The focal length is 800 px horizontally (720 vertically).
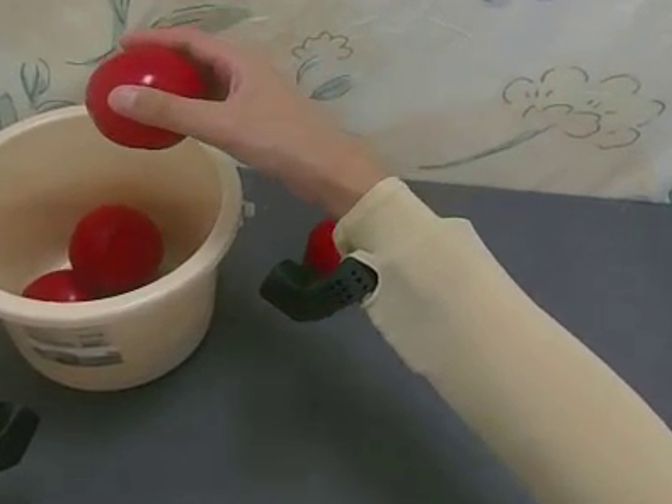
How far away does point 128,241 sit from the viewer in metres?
0.58

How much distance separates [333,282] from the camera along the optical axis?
0.42 meters

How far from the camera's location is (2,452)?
1.454ft

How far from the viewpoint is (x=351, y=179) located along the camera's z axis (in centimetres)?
41.8

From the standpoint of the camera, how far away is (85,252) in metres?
0.57

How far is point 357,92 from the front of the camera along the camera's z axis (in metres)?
0.65

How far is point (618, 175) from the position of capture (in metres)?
0.73

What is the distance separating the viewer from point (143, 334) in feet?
1.74

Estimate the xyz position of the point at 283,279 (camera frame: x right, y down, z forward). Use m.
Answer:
(-0.028, 0.015, 0.432)

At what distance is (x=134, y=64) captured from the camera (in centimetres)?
43.3

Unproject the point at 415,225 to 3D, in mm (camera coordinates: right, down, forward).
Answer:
(41, -15, 419)

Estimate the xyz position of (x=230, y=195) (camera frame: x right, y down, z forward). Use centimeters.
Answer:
(-6.9, -4.0, 51.9)
